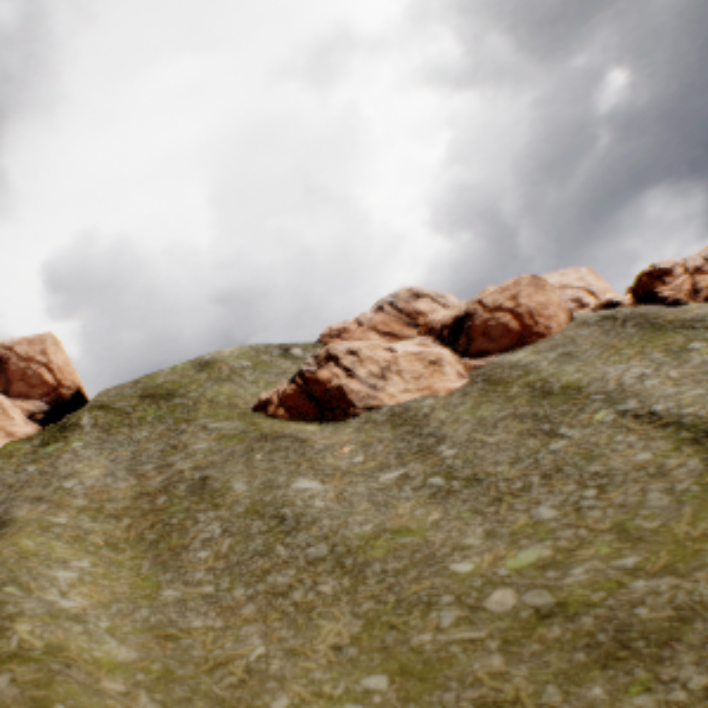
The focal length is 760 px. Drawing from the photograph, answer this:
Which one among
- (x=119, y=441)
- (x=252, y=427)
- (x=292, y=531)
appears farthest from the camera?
(x=119, y=441)

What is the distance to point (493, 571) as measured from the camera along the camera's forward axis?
96.9ft

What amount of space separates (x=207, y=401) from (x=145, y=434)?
6984 mm

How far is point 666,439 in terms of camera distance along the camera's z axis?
112ft

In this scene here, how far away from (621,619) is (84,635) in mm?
21007

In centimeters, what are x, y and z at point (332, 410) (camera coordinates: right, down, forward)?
(-177, 470, 5738)

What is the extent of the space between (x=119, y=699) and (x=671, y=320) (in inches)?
1554

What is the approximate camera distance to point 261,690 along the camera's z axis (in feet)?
85.6

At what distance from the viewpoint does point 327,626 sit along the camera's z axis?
29.5m

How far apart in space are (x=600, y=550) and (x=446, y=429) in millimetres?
18734

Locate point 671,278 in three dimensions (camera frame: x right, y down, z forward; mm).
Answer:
(23584, -5096, 60217)

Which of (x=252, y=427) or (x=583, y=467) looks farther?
(x=252, y=427)

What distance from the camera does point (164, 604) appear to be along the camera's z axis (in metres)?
33.5

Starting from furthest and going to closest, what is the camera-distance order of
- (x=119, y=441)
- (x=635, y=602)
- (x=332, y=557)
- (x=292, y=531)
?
1. (x=119, y=441)
2. (x=292, y=531)
3. (x=332, y=557)
4. (x=635, y=602)

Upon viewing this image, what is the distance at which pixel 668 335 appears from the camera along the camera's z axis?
4729 centimetres

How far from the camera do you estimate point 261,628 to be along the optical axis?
30.4 meters

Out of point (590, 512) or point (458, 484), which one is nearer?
point (590, 512)

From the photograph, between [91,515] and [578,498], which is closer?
[578,498]

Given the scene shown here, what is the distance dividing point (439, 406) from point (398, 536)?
1783 centimetres

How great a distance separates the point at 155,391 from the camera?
7430 centimetres

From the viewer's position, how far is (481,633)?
26047 millimetres

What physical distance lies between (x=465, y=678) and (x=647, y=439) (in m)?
15.9

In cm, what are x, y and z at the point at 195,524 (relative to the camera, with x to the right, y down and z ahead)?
(-930, 1013, 4257)
